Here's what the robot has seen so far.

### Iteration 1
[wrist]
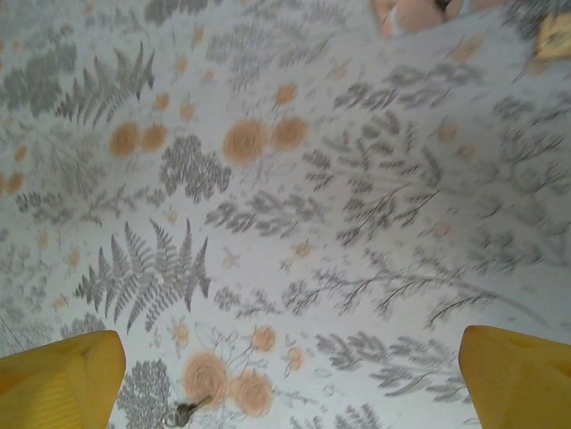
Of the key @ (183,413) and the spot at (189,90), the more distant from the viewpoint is the spot at (189,90).
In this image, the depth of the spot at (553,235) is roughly 20.1 centimetres.

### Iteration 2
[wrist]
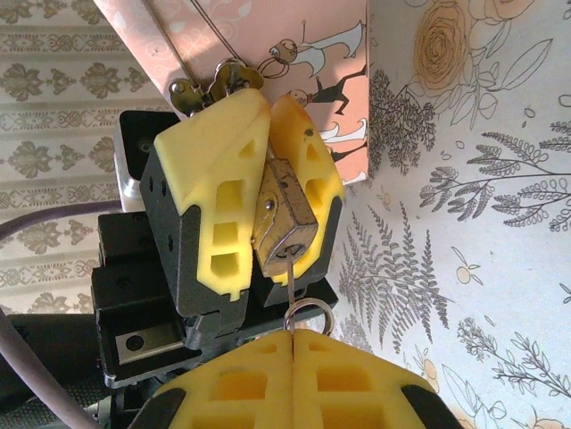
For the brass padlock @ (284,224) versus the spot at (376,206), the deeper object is the spot at (376,206).
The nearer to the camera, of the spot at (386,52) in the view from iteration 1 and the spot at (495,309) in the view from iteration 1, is the spot at (495,309) in the view from iteration 1.
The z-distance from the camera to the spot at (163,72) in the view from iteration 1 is 36.4 centimetres.

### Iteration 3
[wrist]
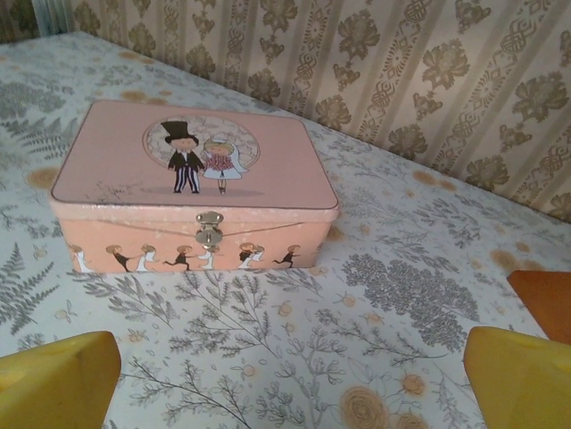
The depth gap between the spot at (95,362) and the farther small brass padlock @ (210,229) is 21.5 centimetres.
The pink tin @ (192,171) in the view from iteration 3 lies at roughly 32.0 centimetres from the camera.
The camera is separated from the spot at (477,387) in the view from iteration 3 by 8.9 centimetres.
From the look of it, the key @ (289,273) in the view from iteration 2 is 11.4 centimetres from the camera.
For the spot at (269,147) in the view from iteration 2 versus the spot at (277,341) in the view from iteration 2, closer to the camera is the spot at (277,341) in the view from iteration 2.
